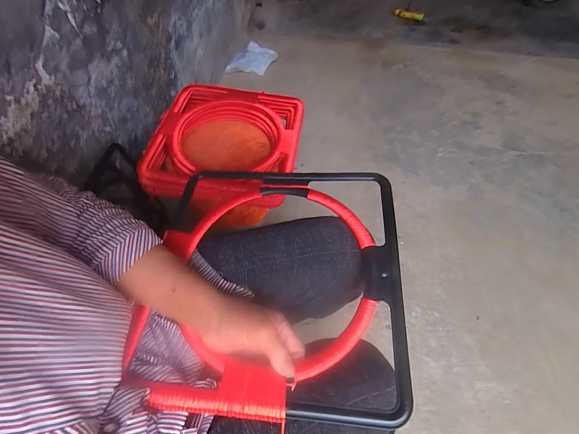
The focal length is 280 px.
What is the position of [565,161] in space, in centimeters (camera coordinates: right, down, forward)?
(107.2, -21.7, 108.1)

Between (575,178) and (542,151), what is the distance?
15.4 cm

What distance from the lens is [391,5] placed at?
1814mm

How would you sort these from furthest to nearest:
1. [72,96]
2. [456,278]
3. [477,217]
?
1. [477,217]
2. [456,278]
3. [72,96]

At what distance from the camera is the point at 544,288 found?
0.816 metres

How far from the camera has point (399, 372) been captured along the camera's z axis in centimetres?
30.8

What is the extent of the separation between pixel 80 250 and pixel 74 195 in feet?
0.223

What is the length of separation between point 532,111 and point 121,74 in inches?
67.16

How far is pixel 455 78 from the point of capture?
1.398 m

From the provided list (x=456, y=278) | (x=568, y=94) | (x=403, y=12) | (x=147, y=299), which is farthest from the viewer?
(x=403, y=12)

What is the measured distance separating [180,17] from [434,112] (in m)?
1.066

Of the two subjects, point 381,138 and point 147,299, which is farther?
point 381,138

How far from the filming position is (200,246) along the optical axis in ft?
1.290

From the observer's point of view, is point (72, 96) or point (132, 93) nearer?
point (72, 96)

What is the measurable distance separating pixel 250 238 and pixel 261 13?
209.0cm

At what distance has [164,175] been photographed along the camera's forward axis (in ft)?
1.960

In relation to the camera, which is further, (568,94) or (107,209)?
(568,94)

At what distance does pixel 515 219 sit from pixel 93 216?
1.158 m

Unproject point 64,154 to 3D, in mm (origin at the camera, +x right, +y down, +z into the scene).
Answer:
(-437, -121, 541)

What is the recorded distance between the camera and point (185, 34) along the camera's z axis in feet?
3.154

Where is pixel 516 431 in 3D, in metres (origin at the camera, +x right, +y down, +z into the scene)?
(0.513, 0.485, 0.629)

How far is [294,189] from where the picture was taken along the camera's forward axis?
1.429 feet

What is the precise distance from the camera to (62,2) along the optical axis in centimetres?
50.7
